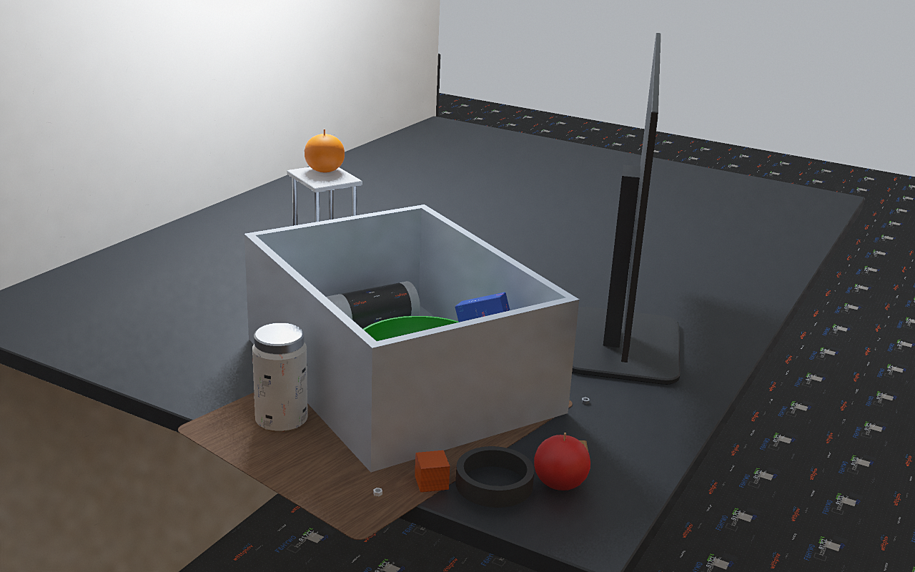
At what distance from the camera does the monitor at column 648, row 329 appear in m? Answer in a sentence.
It's roughly 1.64 m from the lens.
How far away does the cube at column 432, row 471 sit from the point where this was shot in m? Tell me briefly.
1.22 m or so.
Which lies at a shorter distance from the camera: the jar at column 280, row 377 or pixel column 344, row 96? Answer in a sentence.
The jar at column 280, row 377 is in front.
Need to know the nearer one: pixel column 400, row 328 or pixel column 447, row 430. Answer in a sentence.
It's pixel column 447, row 430.
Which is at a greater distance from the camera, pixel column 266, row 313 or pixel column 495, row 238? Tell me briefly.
Pixel column 495, row 238, by depth.
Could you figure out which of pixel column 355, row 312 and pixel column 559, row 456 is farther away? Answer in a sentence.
Pixel column 355, row 312 lies farther out.
